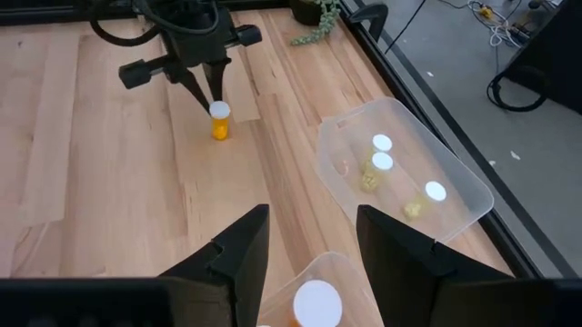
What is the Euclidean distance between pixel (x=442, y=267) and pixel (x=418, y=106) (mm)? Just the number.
496
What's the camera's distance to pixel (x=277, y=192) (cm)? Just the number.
40.5
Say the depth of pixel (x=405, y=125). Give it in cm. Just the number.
41.6
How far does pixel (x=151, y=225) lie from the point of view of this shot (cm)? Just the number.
35.9
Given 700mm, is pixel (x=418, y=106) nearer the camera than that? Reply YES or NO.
YES
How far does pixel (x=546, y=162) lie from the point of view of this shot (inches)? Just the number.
66.0
